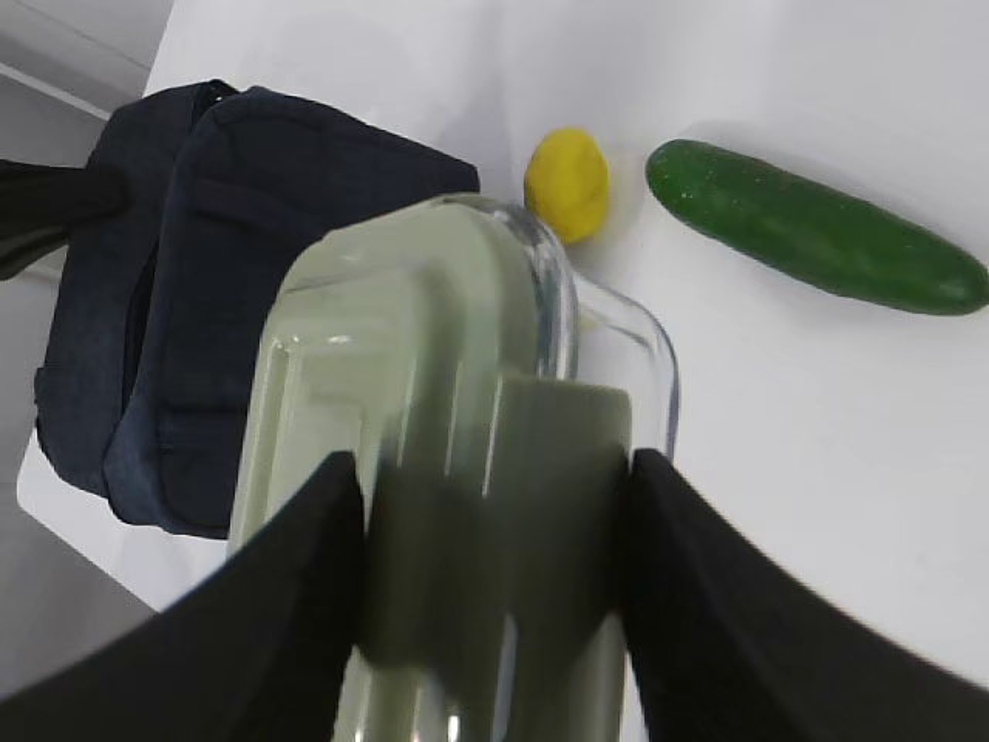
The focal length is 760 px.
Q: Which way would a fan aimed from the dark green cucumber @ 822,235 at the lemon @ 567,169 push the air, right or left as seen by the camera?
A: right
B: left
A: B
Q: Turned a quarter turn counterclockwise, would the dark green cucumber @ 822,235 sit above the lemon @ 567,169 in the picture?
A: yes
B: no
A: A
